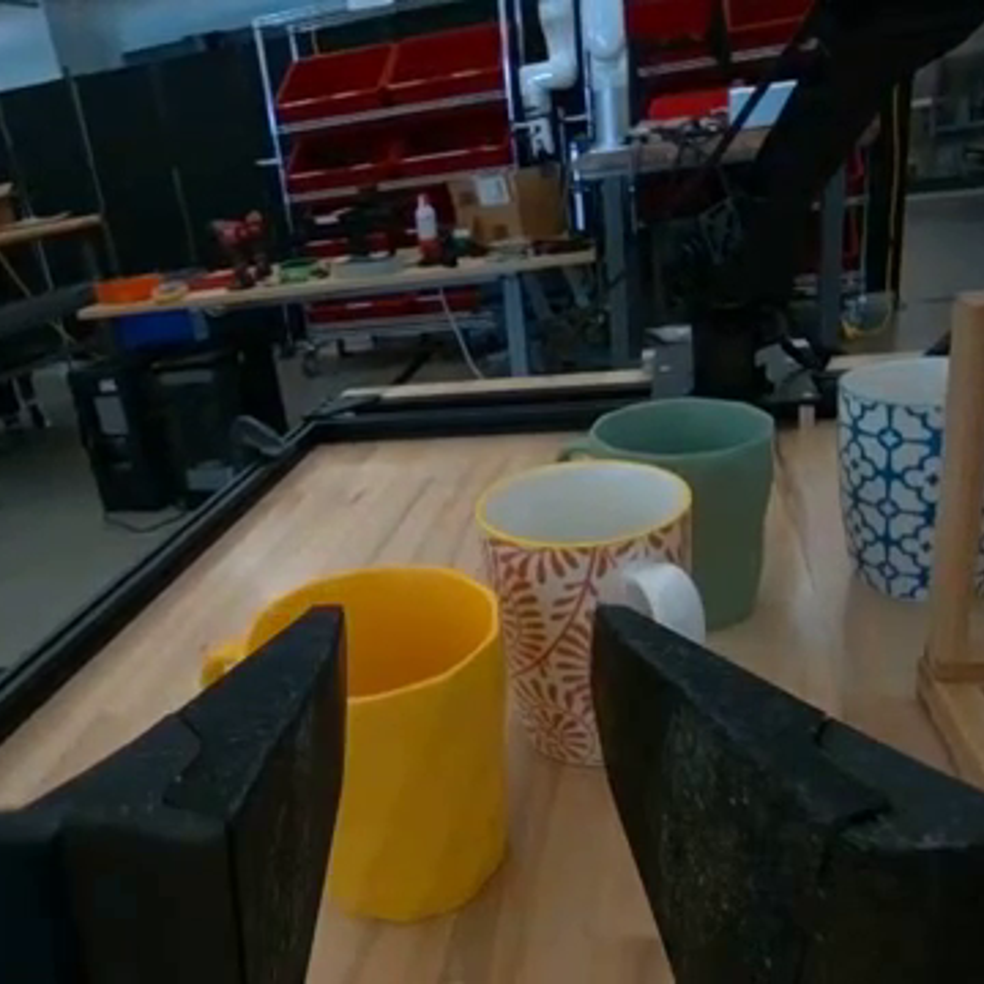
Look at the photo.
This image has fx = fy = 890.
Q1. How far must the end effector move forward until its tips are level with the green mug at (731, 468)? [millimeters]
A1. 288

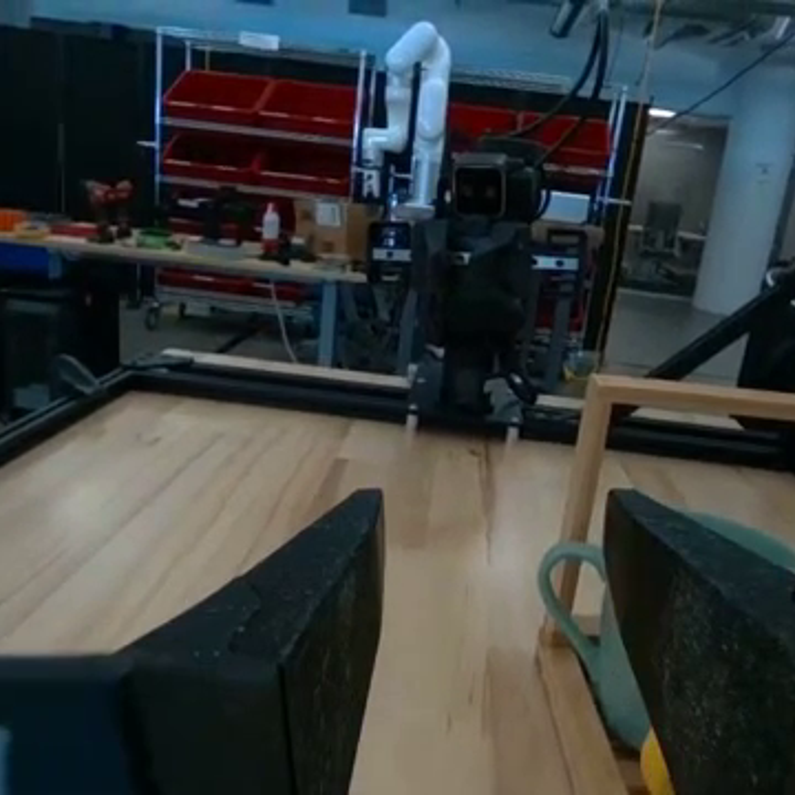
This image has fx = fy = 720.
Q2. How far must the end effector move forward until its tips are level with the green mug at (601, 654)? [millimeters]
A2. 198

